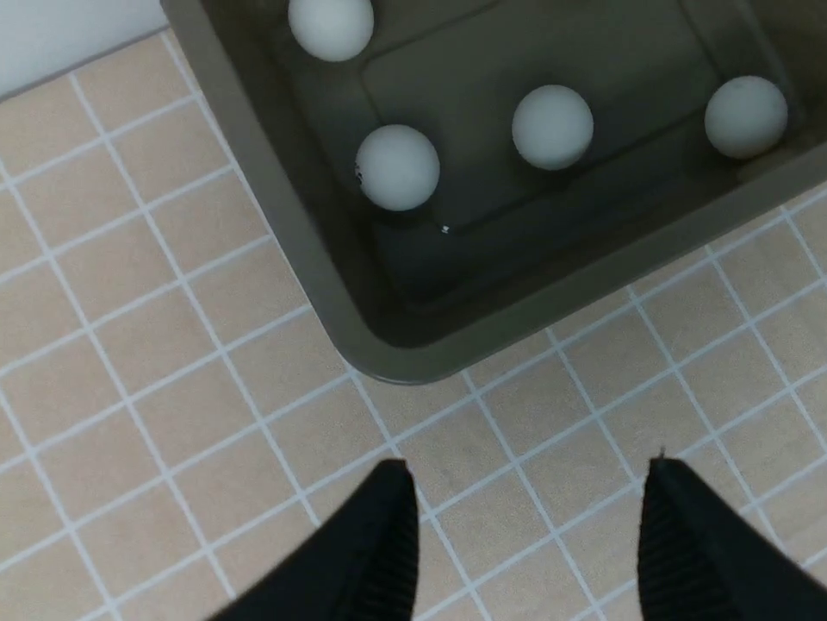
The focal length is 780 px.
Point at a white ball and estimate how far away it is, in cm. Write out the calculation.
Pixel: (747, 109)
Endpoints: (728, 82), (763, 152)
Size in pixels = √((763 − 728)² + (152 − 82)²) = 78 px
Actual size ≈ 4.0 cm
Depth = focal length × actual size ÷ size in pixels = 780 × 4.0 ÷ 78 = 40.0 cm
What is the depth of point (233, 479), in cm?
36.9
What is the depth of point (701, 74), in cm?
42.5
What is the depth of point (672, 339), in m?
0.40
